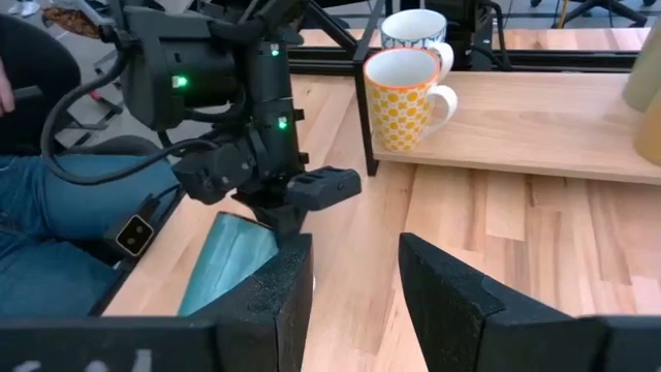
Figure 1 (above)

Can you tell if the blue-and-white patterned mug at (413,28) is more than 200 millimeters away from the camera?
Yep
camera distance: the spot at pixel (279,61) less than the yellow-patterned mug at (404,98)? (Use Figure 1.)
Yep
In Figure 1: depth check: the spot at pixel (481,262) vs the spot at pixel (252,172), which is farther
spot at pixel (481,262)
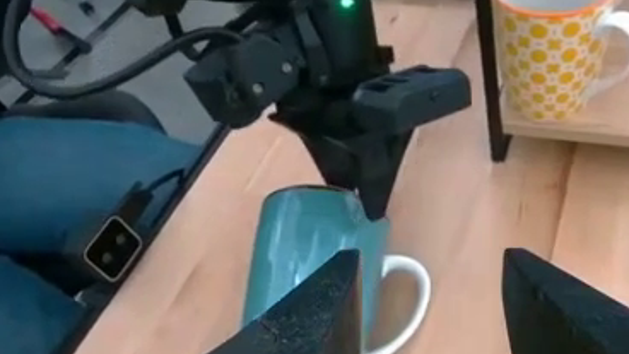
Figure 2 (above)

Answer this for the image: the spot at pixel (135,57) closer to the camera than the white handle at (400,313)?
Nope
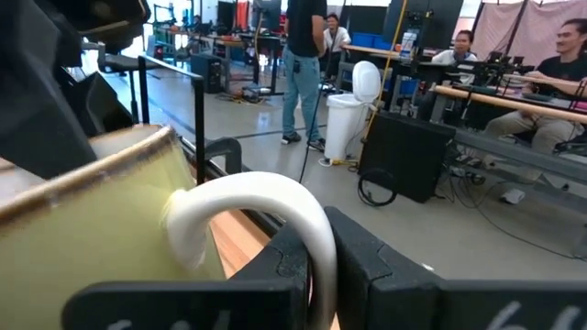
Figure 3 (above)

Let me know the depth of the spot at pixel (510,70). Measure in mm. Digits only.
2309
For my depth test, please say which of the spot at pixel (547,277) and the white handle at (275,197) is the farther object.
spot at pixel (547,277)
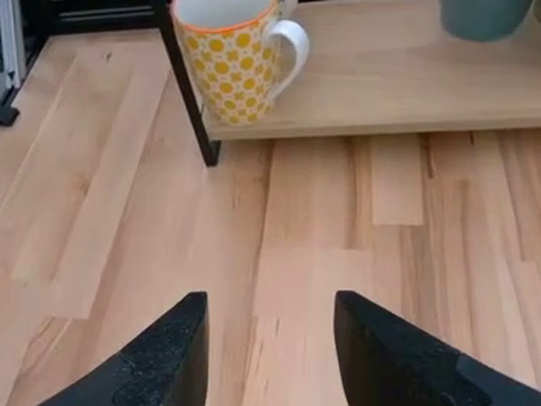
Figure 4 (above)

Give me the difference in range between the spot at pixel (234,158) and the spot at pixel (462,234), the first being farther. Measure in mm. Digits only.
78
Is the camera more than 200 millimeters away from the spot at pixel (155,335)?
Nope
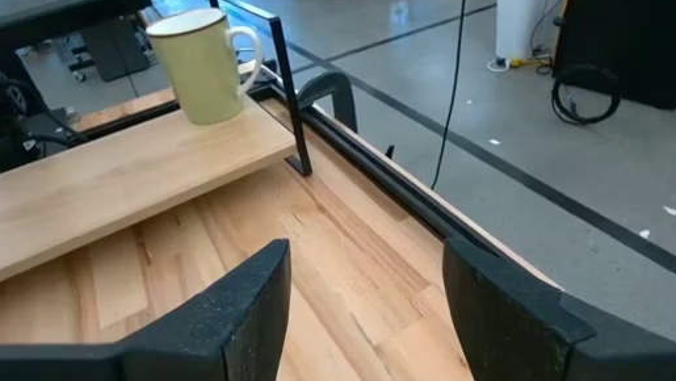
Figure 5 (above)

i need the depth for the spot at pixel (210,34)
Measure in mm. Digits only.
464
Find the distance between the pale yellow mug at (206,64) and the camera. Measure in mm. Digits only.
479
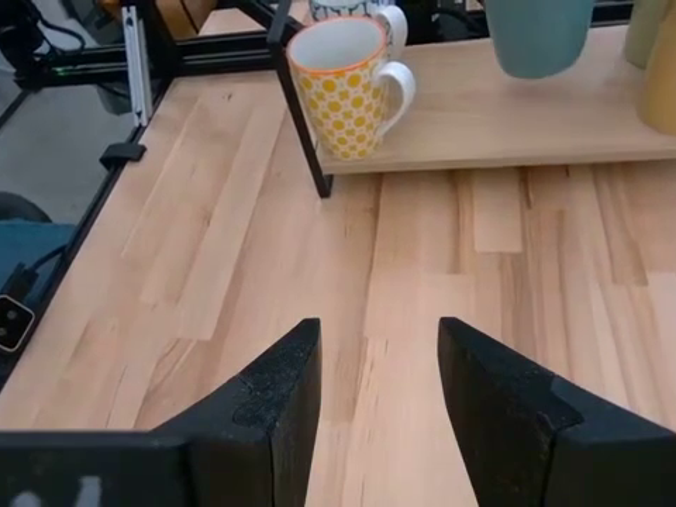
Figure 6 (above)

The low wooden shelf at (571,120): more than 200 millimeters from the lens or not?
Yep
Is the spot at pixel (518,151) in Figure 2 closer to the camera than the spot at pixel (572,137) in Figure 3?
Yep
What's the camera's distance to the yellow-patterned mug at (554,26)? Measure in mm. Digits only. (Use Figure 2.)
337
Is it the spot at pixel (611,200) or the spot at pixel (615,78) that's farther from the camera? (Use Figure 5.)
spot at pixel (615,78)
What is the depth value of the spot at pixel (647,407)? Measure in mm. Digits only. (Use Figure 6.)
322
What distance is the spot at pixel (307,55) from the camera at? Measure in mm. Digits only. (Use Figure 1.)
694
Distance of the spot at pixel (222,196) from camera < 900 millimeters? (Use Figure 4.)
Yep
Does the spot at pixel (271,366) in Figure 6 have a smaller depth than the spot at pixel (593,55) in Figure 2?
Yep
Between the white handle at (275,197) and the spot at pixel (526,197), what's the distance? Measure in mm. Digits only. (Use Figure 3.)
3234
